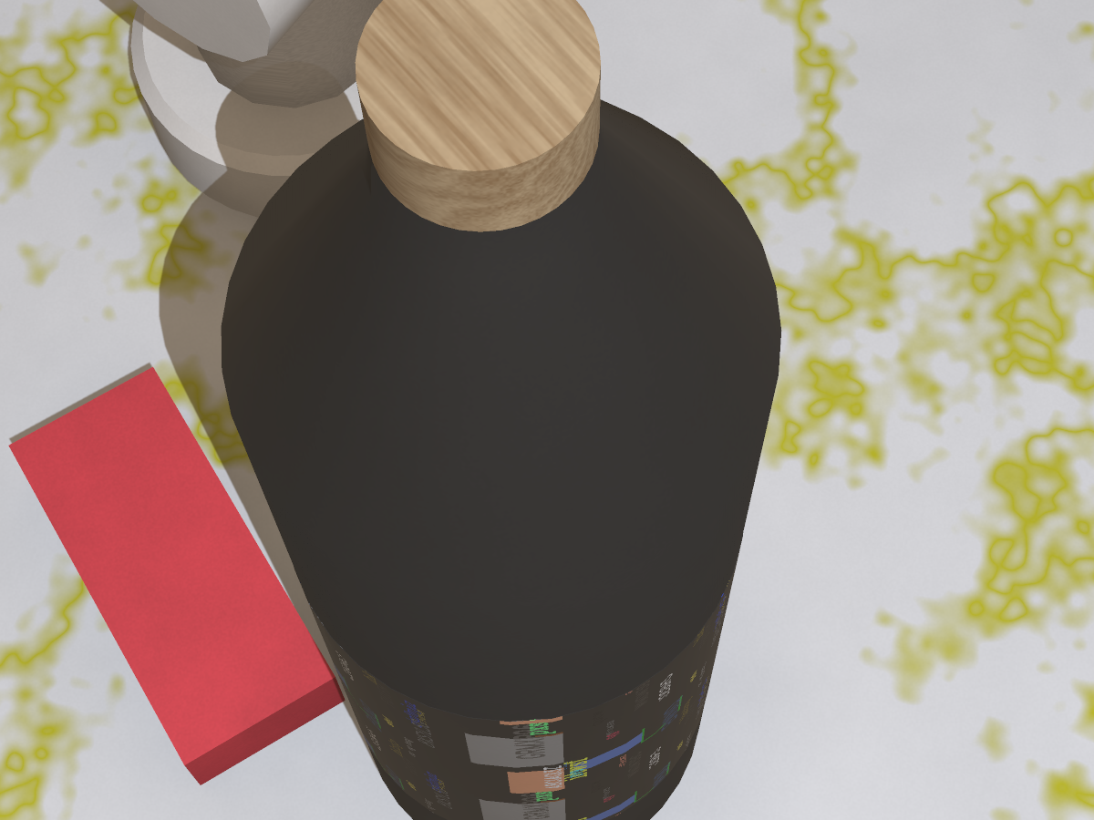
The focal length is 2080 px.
**Question:** What's the depth of the block located at (177, 576) in this frame, in millimetres?
**Answer:** 532

**Question:** Tell me how far into the scene the spot at (623, 812) sits, measured from the camera. I need it in millimetres.
**Answer:** 492

**Question:** How far off is the bottle located at (507, 414) from whoever took this picture, in millimetres?
**Answer:** 288

**Question:** Between the spot at (557, 139) and the block located at (177, 576), how far is it, in millimetres?
**Answer:** 306

**Question:** Hey, which is nearer the camera, the spot at (632, 812) or the spot at (596, 443)?
**Answer:** spot at (596, 443)

**Question:** How far is the spot at (490, 753) to the bottle located at (507, 414), in millimetres?
**Answer:** 137

**Question:** Q: distance between the spot at (221, 392) and the spot at (799, 449), in millimetres?
**Answer:** 160

